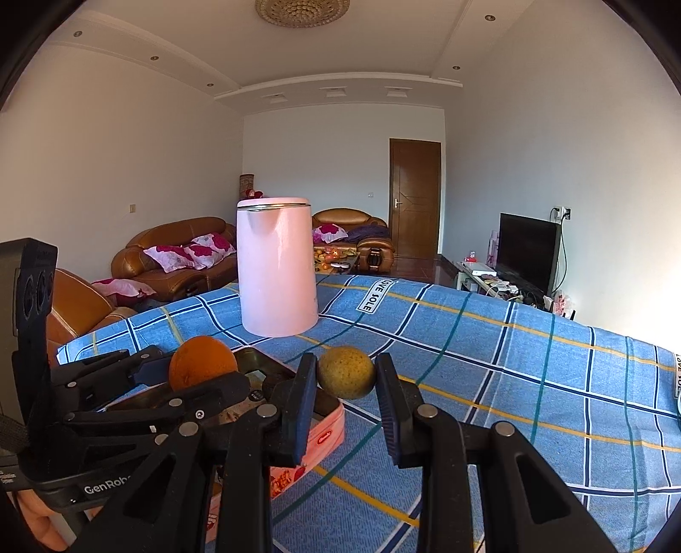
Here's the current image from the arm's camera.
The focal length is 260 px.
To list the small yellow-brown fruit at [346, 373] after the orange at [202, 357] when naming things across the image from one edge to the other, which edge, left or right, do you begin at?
Left
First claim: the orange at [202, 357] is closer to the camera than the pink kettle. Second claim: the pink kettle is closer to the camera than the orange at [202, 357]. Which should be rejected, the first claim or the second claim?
The second claim
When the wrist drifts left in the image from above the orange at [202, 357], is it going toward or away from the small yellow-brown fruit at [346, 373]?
Away from
